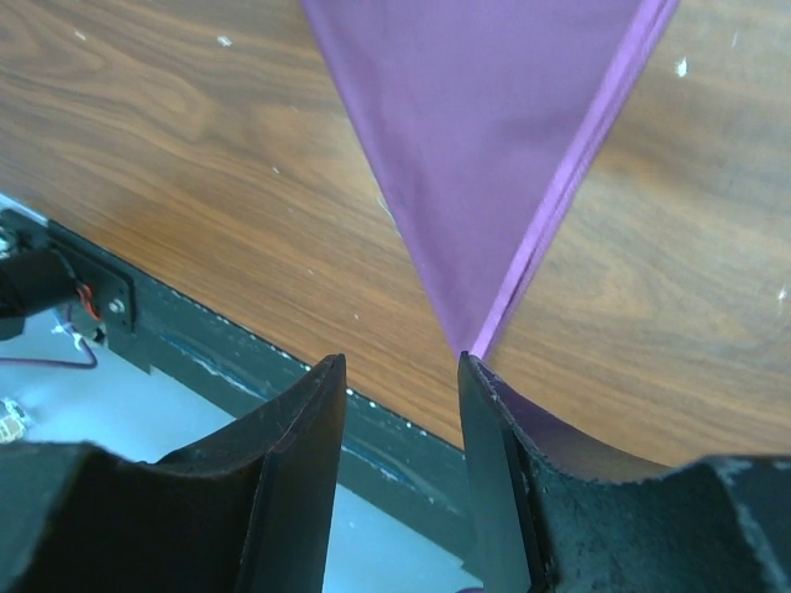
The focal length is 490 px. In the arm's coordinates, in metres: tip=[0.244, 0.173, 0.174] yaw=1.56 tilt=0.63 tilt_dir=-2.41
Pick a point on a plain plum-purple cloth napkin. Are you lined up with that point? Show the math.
Plain plum-purple cloth napkin: pixel (485, 104)
Spot straight below the gripper: (527, 232)
Offset right in the picture ≈ -0.030 m
Offset up in the picture ≈ 0.069 m
Picture right, in the arm's axes = (cos(yaw), sin(yaw)) = (cos(1.56), sin(1.56)) = (0.011, 1.000)
Picture up, in the arm's axes = (-sin(yaw), cos(yaw)) = (-1.000, 0.011)
Move = offset right × picture right + offset up × picture up = -0.030 × (0.011, 1.000) + 0.069 × (-1.000, 0.011) = (-0.069, -0.029) m
Target = tip + move = (0.244, 0.173) + (-0.069, -0.029) = (0.175, 0.144) m
Distance to move = √((-0.069)² + (-0.029)²) = 0.075 m
Lined up (within 0.02 m)? 0.075 ≥ 0.02, so no
